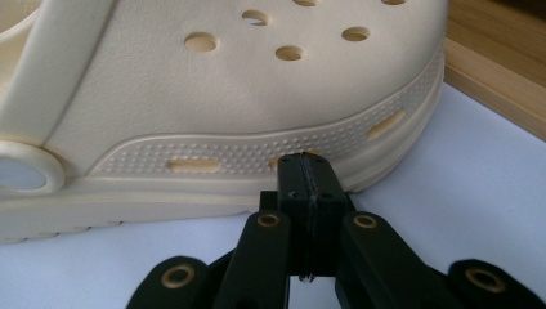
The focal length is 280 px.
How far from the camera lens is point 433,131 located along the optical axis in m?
0.141

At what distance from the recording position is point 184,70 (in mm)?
82

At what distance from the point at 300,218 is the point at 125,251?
0.095 m

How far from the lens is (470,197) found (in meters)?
0.122

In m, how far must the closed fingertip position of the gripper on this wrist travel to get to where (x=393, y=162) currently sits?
0.044

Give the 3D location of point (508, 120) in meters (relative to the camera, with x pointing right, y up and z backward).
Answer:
(0.119, 0.018, -0.140)

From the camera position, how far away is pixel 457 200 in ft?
0.401

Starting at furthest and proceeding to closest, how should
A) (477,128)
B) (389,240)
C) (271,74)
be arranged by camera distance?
(477,128) → (271,74) → (389,240)

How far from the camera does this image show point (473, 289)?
0.177 ft

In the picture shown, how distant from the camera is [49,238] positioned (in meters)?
0.135

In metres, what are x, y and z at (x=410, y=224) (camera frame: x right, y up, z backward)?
(0.059, -0.030, -0.119)

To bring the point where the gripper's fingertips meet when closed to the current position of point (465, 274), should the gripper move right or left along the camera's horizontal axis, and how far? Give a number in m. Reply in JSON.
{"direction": "right", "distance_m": 0.031}

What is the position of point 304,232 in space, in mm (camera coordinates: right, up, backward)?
(9, -22, -78)

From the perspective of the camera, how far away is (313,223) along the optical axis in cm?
7.7

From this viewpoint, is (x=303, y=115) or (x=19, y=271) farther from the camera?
(x=19, y=271)

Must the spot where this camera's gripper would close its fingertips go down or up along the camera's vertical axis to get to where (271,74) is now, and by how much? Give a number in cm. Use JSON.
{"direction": "up", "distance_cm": 3.5}

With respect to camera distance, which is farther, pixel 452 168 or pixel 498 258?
pixel 452 168

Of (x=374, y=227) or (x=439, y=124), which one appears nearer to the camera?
(x=374, y=227)

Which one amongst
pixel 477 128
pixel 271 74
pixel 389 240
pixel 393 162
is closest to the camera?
pixel 389 240

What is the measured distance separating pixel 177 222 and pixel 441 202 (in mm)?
115

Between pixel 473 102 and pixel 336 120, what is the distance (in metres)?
0.104

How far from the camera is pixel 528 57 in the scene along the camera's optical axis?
0.154 meters

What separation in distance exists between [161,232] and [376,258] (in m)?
0.095

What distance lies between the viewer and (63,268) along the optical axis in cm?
12.8

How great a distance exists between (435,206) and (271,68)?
0.309 feet

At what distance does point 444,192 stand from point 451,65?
74mm

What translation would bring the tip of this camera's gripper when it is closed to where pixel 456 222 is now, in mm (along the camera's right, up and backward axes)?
(69, -20, -5)
